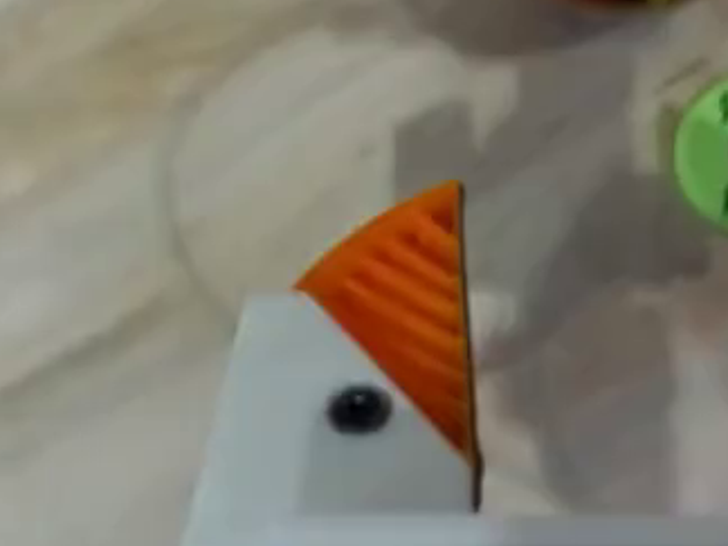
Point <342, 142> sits 18 inches from the camera.
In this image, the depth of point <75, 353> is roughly 20 inches.
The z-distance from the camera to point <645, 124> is 17 inches.
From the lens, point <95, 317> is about 19 inches away.
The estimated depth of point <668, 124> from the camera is 17 inches.
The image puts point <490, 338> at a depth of 18 inches.
